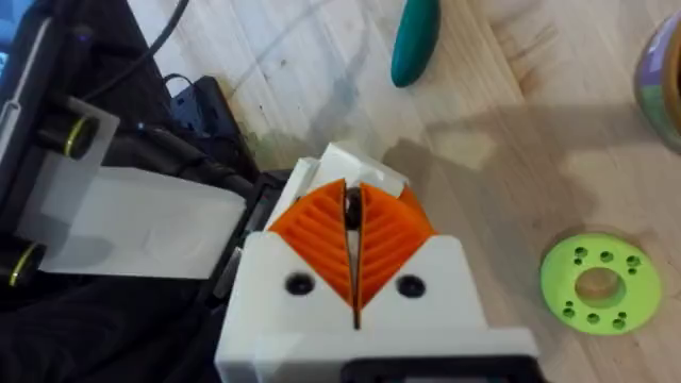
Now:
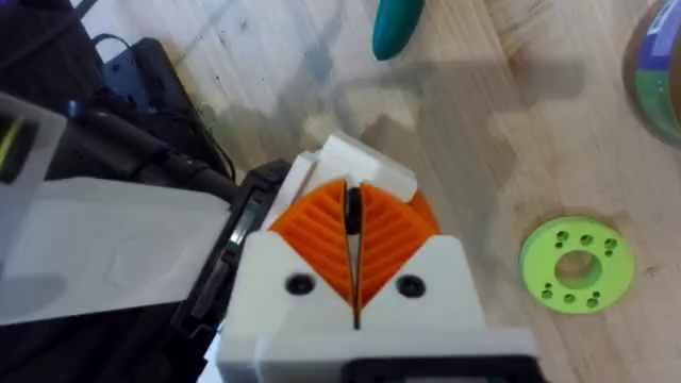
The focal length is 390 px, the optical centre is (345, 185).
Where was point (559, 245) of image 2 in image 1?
[577, 261]
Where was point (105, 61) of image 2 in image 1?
[173, 95]
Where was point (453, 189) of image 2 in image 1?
[471, 206]
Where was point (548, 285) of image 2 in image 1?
[569, 303]
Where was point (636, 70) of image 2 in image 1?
[642, 86]
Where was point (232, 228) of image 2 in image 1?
[246, 220]
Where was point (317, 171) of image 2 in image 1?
[318, 174]
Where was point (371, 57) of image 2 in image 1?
[391, 86]
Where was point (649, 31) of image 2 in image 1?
[650, 49]
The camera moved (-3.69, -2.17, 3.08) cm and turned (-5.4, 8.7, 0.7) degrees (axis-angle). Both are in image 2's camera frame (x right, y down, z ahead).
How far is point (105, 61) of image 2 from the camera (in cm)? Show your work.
In image 1: (173, 95)
Lens distortion: small
Corrected for the turn = (173, 95) rotated by (5.4, -8.7, -0.7) degrees = (89, 48)
Shift in x = 89 − 105 = -16 px
Pixels from centre = 89 − 345 = -256 px
Depth = (focal length × move right − pixels from centre × move ahead) / shift = (390 × (-3.69) − (-256) × 3.08) / (-16) = (-1439.1 − (-788.48)) / (-16) = -650.62 / (-16) = 40.7 cm
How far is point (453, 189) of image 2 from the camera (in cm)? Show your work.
In image 1: (471, 206)
Lens distortion: small
Corrected for the turn = (471, 206) rotated by (5.4, -8.7, -0.7) degrees = (408, 168)
Shift in x = 408 − 453 = -45 px
Pixels from centre = 408 − 345 = 63 px
Depth = (focal length × move right − pixels from centre × move ahead) / shift = (390 × (-3.69) − 63 × 3.08) / (-45) = (-1439.1 − 194.04) / (-45) = -1633.14 / (-45) = 36.3 cm
